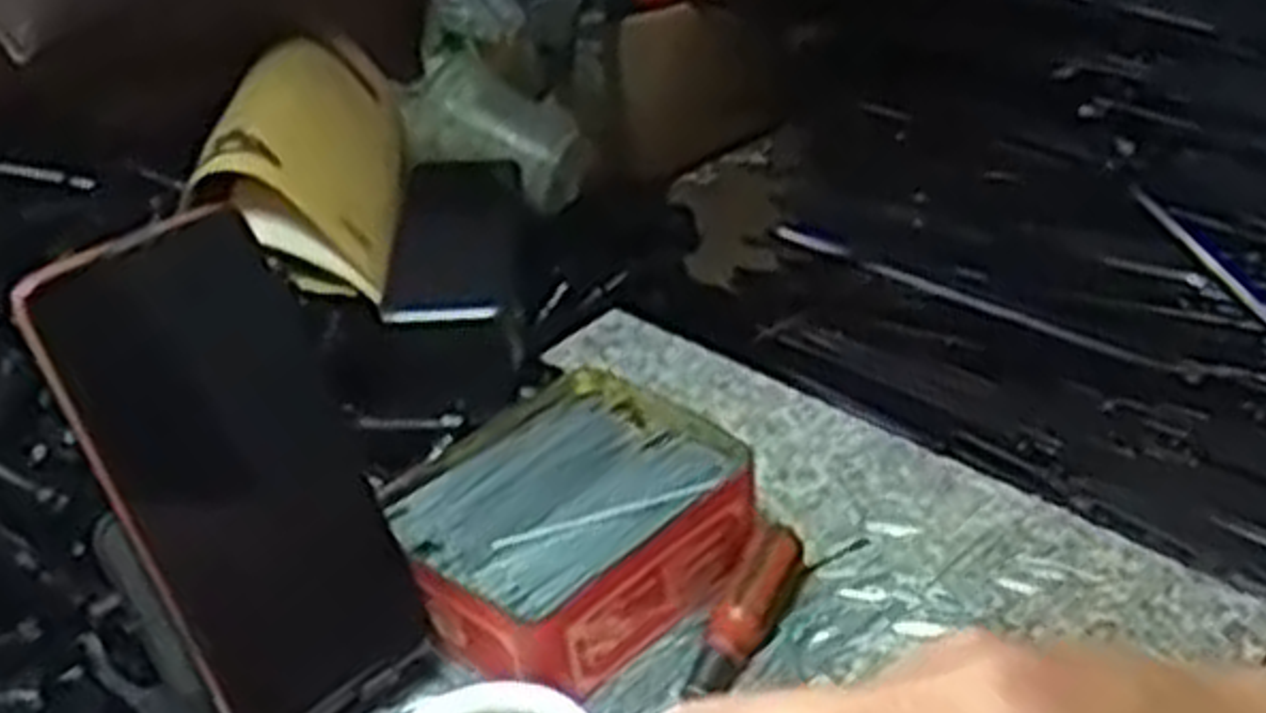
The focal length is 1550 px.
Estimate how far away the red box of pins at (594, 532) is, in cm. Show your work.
Edges: (441, 649), (729, 432)
Real size ≈ 13.7 cm
Apparent size = √((729 - 441)² + (649 - 432)²) = 361 px
Distance = focal length · real size / apparent size = 1550 · 13.7 / 361 = 58.8 cm
